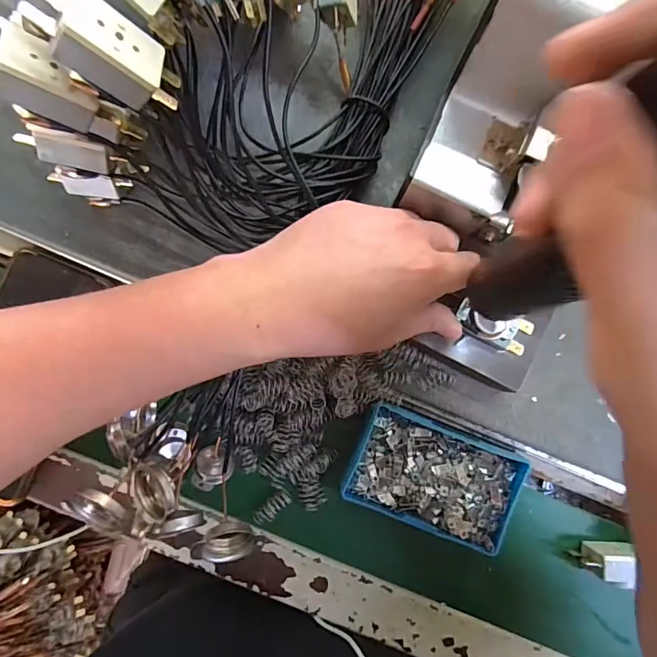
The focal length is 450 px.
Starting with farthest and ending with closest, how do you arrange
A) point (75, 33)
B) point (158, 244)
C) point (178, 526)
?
point (158, 244) > point (178, 526) > point (75, 33)

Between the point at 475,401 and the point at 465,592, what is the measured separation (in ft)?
0.470

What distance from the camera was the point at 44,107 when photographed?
20.0 cm

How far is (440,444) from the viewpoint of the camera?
1.060ft

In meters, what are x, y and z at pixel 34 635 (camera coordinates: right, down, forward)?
(-0.335, 0.351, 0.519)

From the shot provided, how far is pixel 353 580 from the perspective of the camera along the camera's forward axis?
322 mm

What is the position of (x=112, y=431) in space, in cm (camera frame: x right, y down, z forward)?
(-12.2, 5.9, 25.7)

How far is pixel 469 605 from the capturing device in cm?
32.6

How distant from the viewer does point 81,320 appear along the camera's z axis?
18.8 cm

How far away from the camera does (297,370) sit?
0.297 m

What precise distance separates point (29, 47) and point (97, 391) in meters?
0.149

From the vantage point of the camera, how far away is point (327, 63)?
0.327 meters

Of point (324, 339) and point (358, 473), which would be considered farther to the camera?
point (358, 473)

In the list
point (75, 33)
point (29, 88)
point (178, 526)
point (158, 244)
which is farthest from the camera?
point (158, 244)

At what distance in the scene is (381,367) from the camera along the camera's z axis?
0.975ft

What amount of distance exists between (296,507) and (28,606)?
0.411 meters

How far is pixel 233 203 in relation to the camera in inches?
11.02

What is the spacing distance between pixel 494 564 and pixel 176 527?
0.771 ft

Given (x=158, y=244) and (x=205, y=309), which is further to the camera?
(x=158, y=244)

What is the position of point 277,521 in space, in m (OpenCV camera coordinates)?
(-0.036, 0.137, 0.322)

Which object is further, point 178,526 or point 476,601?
point 476,601

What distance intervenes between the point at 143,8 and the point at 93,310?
0.132 metres

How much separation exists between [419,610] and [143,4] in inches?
15.39
